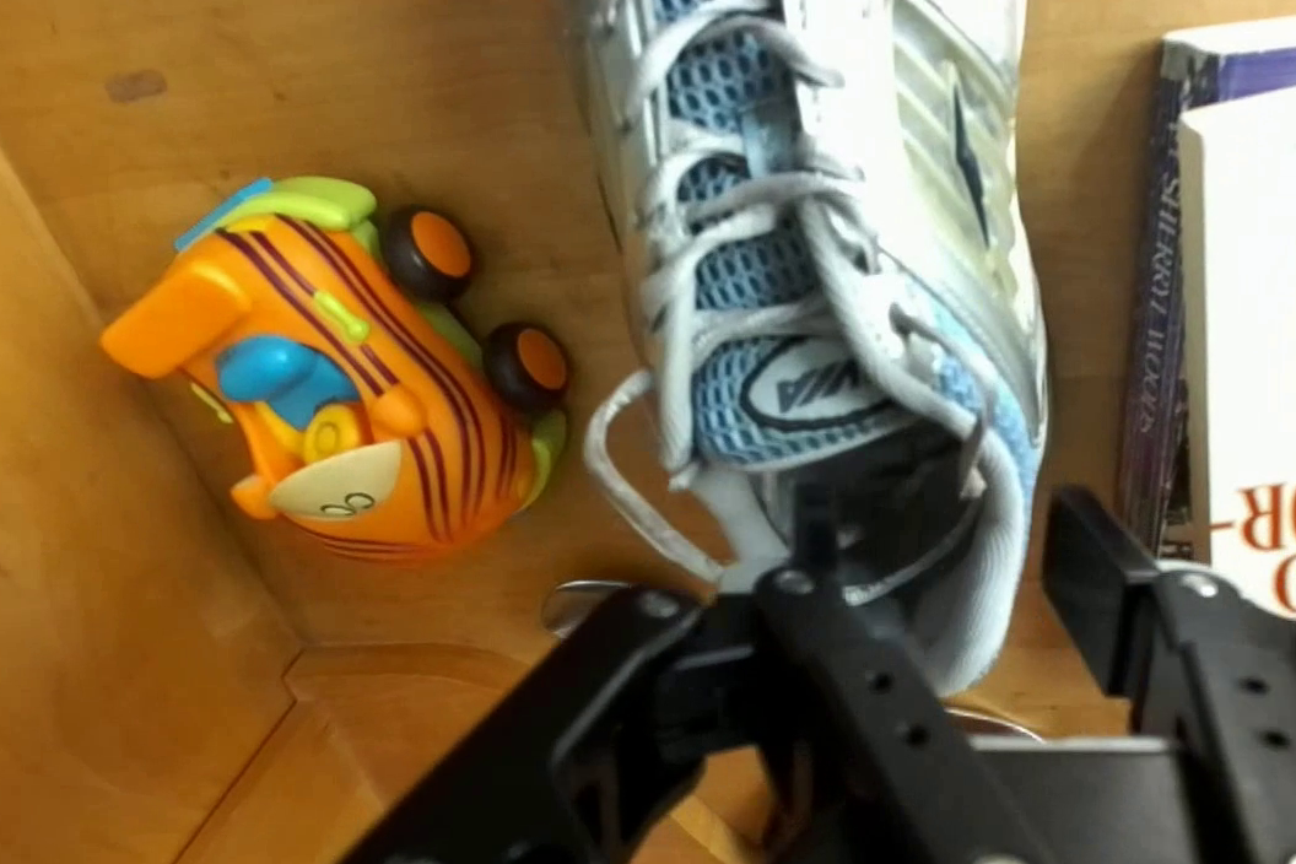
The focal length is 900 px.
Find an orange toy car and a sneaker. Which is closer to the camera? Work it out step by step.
Orange toy car: pixel (344, 370), depth ≈ 24.6 cm
Sneaker: pixel (802, 118), depth ≈ 15.4 cm
Compare the depths: 15.4 < 24.6
Answer: sneaker
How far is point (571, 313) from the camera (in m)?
0.282
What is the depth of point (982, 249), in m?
0.174
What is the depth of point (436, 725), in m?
0.385
